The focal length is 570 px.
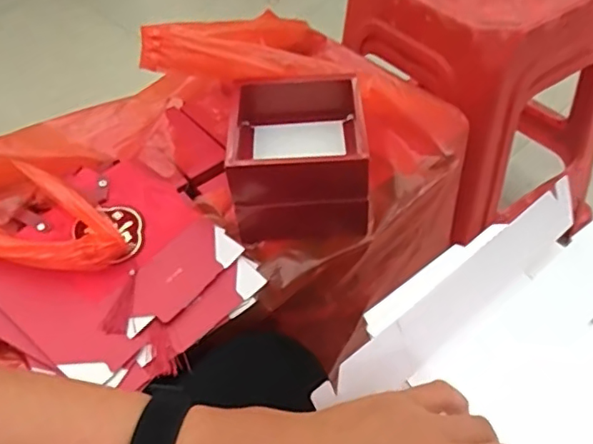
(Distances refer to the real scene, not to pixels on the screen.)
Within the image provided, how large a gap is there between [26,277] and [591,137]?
0.812 meters

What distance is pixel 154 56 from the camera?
1.768 ft

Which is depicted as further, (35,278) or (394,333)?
(35,278)

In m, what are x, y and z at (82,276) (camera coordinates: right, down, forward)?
(-0.198, 0.051, 0.525)

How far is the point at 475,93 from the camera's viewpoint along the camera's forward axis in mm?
713

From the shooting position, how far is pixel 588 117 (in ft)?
2.833

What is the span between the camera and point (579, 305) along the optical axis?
41.3cm

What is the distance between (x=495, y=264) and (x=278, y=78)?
29.9 centimetres

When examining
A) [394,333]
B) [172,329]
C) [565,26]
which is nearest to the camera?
[394,333]

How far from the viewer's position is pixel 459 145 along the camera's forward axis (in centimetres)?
66.9

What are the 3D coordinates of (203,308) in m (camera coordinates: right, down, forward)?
(-0.086, 0.079, 0.520)

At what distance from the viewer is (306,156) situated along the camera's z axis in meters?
0.508

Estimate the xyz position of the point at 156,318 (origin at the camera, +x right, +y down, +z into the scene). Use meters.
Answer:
(-0.126, 0.087, 0.509)

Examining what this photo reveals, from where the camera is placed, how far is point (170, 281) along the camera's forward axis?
529 millimetres

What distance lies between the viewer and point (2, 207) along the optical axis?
0.554 metres

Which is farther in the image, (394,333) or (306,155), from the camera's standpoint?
(306,155)

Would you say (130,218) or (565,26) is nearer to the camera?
(130,218)

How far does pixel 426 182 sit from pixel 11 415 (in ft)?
1.517

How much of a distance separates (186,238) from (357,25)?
44.1cm

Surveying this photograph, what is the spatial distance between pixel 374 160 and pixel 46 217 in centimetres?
34.7

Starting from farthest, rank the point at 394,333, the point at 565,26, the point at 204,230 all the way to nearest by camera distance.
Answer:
the point at 565,26 > the point at 204,230 > the point at 394,333

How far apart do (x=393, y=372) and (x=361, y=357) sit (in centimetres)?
3.2

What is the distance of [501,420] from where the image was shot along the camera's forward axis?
380mm
